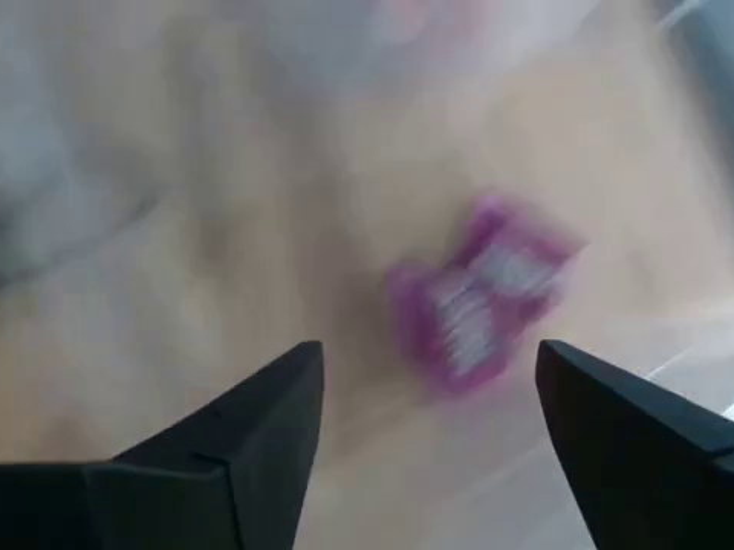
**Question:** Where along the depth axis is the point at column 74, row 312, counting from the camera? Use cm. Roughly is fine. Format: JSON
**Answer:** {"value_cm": 23}

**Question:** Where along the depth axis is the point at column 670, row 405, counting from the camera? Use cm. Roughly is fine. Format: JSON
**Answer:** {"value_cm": 7}

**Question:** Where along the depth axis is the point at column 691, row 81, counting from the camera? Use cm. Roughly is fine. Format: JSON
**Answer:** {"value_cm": 39}

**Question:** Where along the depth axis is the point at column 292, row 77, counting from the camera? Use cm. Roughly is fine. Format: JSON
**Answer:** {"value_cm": 30}

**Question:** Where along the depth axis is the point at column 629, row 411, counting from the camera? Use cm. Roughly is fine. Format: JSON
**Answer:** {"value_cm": 7}

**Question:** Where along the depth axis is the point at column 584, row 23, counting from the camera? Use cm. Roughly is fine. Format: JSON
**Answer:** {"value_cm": 38}

